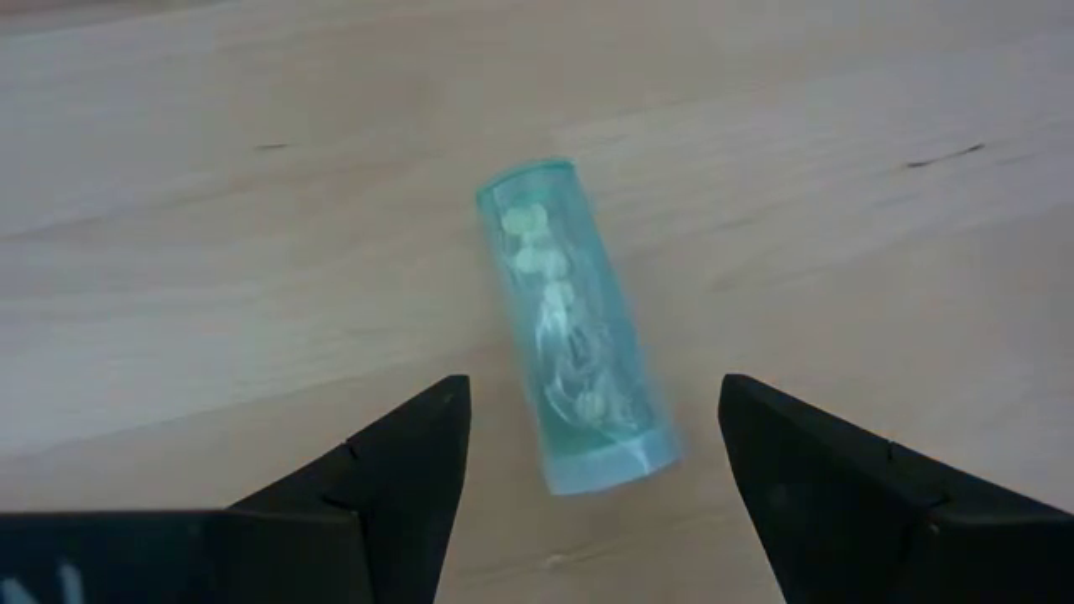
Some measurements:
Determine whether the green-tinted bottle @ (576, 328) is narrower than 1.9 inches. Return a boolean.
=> true
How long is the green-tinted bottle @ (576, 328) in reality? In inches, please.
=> At full length, the green-tinted bottle @ (576, 328) measures close to 2.8 inches.
